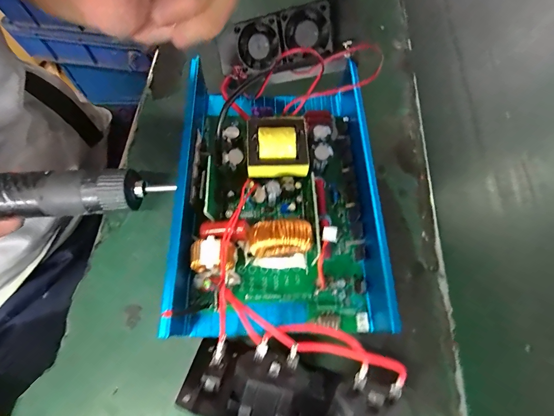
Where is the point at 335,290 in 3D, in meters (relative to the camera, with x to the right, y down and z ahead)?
(0.042, 0.060, 0.212)

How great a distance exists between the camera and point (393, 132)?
0.292m

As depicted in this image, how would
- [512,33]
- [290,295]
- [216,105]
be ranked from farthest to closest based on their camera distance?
[512,33] → [216,105] → [290,295]

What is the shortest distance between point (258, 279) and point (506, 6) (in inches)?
32.35

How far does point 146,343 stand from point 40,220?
237 millimetres

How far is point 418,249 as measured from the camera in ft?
0.804

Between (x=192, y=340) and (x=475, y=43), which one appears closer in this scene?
(x=192, y=340)

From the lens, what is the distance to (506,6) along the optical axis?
63.4 centimetres

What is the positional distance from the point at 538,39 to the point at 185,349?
90.5 cm

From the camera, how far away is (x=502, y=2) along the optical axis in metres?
0.631

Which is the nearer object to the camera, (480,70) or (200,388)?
(200,388)

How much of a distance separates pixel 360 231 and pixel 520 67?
0.884m

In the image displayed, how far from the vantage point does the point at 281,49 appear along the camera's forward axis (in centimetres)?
25.4

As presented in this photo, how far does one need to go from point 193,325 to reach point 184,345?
21 mm

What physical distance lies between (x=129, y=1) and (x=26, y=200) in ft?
0.499

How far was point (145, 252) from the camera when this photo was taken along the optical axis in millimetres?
238

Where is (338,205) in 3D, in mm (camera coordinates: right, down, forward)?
(49, -2, 236)

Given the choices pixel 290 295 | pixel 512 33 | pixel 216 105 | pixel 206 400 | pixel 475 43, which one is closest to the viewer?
pixel 206 400

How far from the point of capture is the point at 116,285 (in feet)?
0.742

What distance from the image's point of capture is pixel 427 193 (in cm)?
26.4

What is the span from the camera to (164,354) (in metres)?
0.206

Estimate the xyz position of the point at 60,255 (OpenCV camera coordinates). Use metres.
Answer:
(-0.275, 0.061, 0.375)

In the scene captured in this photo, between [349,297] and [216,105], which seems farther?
[216,105]
